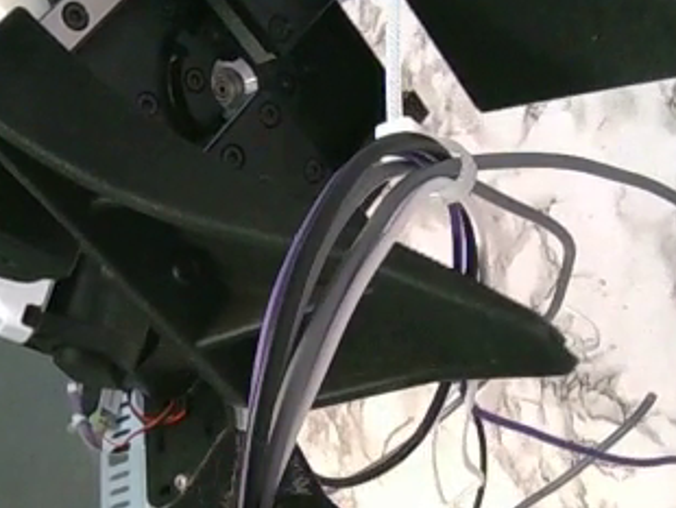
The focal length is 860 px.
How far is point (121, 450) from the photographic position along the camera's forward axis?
59.5 cm

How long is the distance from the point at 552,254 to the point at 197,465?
0.854 feet

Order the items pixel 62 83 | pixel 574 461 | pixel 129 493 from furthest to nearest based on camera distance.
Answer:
1. pixel 129 493
2. pixel 574 461
3. pixel 62 83

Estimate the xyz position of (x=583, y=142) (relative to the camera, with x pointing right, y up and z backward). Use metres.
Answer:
(0.146, 0.065, -0.533)

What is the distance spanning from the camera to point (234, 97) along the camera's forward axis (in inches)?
8.29

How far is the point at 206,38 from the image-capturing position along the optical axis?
0.686 ft

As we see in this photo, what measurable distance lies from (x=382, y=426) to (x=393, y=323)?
0.369 meters

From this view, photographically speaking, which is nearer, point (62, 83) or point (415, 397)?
point (62, 83)

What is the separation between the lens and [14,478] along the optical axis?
2.130 ft

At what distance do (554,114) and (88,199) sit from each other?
1.427 feet

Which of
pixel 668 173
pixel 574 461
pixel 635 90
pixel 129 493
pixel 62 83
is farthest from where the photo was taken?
pixel 129 493

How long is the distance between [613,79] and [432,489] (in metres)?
0.323

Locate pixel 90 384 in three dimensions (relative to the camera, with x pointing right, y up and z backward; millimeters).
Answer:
(-159, -84, -536)

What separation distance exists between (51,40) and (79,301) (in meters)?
0.343

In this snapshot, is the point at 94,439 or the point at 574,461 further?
the point at 94,439

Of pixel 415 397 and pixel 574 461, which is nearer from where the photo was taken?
pixel 574 461

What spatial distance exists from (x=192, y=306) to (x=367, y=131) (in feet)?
0.267

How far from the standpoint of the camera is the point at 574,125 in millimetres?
541

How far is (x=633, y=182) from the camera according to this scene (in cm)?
49.9

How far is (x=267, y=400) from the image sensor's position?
109 millimetres

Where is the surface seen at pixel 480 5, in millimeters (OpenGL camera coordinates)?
(33, 58, -211)

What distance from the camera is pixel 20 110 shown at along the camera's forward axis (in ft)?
0.510

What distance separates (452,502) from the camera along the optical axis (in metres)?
0.469
